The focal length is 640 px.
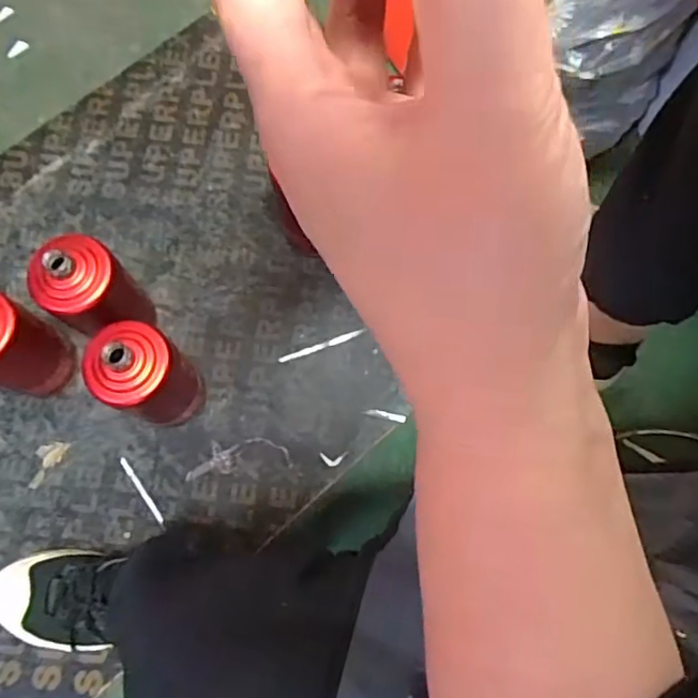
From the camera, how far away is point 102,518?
2.325 ft

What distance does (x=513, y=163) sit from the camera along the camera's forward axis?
0.389 feet

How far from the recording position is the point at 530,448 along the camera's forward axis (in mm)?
139

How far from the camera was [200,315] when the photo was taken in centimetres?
77.1

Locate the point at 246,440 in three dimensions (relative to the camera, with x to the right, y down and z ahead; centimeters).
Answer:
(-11.7, 10.5, 72.9)

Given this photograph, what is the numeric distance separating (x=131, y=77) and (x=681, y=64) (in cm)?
72.1

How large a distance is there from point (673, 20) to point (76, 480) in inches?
33.45

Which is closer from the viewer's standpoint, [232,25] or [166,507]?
[232,25]

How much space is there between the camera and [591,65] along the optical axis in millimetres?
734

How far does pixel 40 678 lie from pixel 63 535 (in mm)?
143

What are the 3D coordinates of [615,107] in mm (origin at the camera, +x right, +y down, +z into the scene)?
(358, -325, 855)

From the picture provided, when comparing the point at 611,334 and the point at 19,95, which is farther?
the point at 19,95

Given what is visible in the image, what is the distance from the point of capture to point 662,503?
42.8 centimetres

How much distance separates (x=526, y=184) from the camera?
0.395 ft

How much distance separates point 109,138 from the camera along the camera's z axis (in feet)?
2.731

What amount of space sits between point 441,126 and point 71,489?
716 mm

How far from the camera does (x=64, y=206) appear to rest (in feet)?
2.651

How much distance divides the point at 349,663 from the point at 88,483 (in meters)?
0.576

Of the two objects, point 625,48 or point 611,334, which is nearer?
point 611,334

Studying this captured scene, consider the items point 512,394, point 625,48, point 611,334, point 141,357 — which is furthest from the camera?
point 625,48

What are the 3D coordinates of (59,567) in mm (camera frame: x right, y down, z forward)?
(-297, 224, 651)

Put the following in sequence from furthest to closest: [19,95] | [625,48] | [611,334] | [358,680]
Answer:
[19,95], [625,48], [611,334], [358,680]

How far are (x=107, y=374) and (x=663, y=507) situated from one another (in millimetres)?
462
